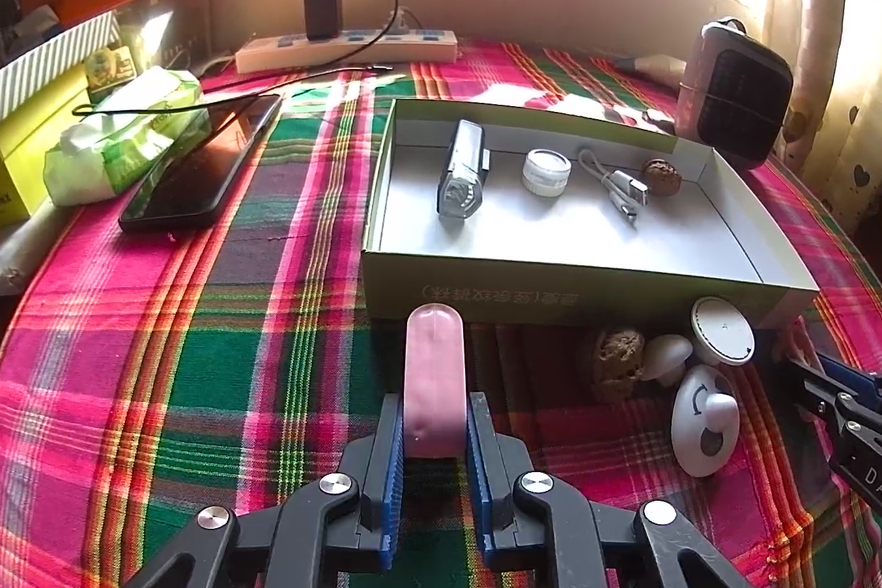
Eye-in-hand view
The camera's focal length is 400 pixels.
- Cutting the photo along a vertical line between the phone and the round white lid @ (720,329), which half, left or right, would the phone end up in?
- Left.
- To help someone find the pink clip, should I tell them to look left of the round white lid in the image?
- Yes.
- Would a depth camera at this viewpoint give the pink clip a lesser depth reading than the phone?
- Yes.
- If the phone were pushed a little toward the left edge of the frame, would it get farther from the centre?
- Yes.
